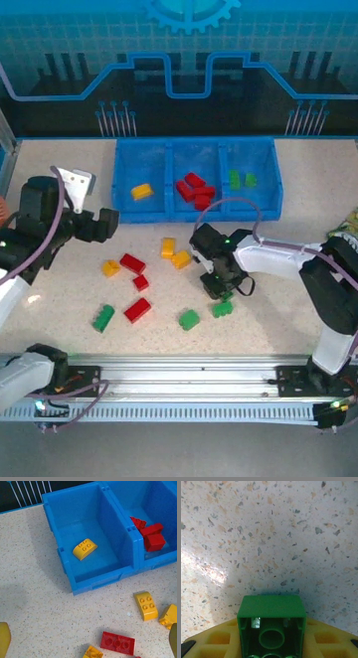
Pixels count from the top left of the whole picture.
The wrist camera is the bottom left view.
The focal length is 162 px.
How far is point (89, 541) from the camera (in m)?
0.427
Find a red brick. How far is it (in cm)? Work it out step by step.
Location: (117, 642)
Endpoints: (101, 639), (134, 647)
Size in pixels = √((134 - 101)² + (647 - 639)²) = 34 px
Actual size ≈ 6.5 cm
Distance = focal length · actual size / size in pixels = 162 · 6.5 / 34 = 31.0 cm
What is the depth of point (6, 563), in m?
0.428
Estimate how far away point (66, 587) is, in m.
0.392
